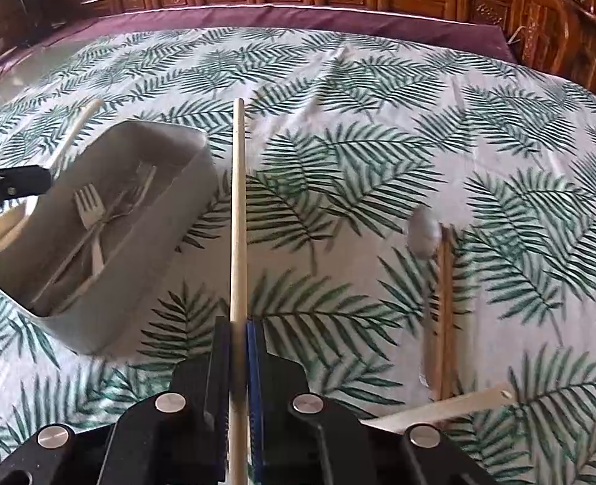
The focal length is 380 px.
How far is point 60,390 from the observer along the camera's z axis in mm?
212

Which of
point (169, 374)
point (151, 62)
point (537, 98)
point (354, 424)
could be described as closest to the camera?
point (354, 424)

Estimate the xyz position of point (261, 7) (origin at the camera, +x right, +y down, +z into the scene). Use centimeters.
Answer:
(-9.4, -78.6, 108.2)

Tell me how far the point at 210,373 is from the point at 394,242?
0.750 feet

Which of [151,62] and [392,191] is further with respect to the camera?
[151,62]

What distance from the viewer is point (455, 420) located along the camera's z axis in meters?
0.203

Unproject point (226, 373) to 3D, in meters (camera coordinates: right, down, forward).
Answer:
(-0.018, 0.034, 0.092)

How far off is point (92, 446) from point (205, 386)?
0.032 meters

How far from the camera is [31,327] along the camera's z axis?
9.65 inches

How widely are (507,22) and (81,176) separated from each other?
4.111 ft

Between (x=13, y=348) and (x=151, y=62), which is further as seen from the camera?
(x=151, y=62)

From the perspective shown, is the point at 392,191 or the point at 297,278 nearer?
the point at 297,278

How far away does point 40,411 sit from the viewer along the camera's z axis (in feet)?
0.658

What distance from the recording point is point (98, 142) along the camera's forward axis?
317mm

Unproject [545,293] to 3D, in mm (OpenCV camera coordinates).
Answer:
(204, 41, 256)

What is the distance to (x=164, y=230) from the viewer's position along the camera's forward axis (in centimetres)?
27.2

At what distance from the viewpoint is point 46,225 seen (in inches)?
11.00

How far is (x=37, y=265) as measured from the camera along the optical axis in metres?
0.276

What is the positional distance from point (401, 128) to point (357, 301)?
0.739 ft

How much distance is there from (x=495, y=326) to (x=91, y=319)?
0.281 meters

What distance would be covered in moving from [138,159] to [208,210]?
10.5 centimetres

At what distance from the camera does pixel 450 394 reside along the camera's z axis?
213 mm

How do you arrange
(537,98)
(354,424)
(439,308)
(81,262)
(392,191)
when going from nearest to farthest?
1. (354,424)
2. (439,308)
3. (81,262)
4. (392,191)
5. (537,98)
